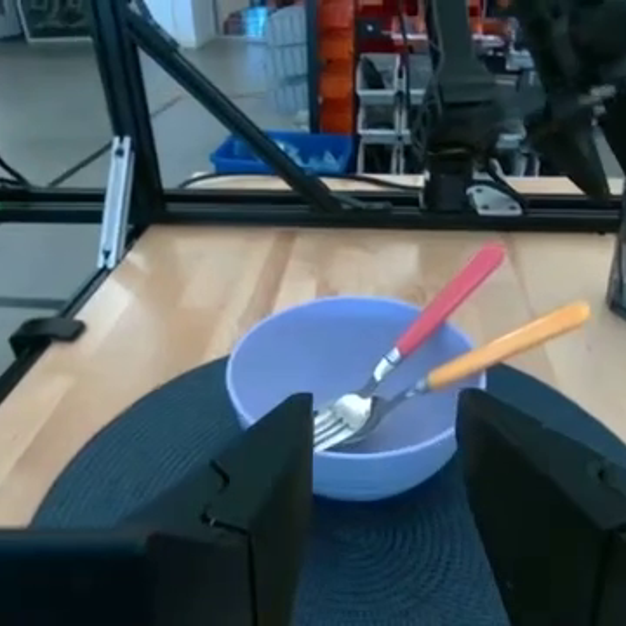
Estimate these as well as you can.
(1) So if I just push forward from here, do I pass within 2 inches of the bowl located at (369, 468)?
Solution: no
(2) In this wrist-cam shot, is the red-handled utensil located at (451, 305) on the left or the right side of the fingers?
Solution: right
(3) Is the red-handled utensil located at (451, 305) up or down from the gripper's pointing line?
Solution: down
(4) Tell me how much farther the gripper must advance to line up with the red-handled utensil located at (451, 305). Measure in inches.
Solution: about 9.5 inches
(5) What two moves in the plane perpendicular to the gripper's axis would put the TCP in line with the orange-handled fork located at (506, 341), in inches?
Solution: right 3.5 inches, then down 2.7 inches
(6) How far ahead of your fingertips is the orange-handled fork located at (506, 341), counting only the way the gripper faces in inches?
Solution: about 7.6 inches
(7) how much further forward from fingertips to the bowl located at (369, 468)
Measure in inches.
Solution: about 5.3 inches
